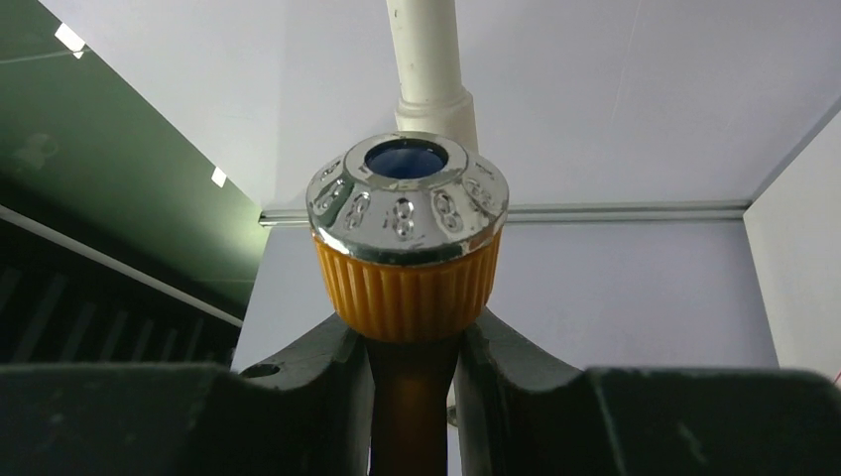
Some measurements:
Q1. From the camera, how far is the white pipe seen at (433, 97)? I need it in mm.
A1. 149

